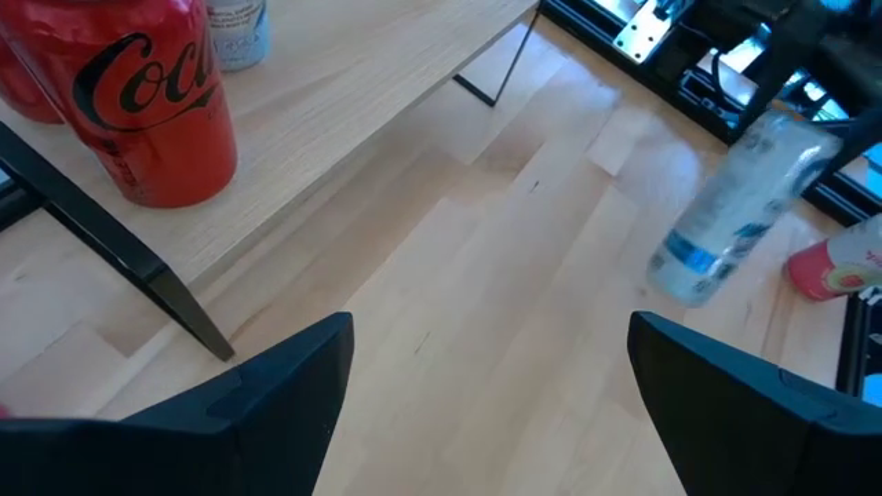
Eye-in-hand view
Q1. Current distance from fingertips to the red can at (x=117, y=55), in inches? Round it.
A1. The fingertips are 6 inches from the red can at (x=117, y=55).

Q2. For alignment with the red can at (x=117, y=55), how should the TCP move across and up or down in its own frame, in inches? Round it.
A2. The sideways and vertical offset from the gripper's axis to the red can at (x=117, y=55) is 5 inches left and 3 inches up.

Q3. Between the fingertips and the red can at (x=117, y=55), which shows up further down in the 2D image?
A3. In the 2D image, the fingertips appear further down.

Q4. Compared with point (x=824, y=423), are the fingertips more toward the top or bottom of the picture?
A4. The fingertips are nearer the top of the picture than point (x=824, y=423).

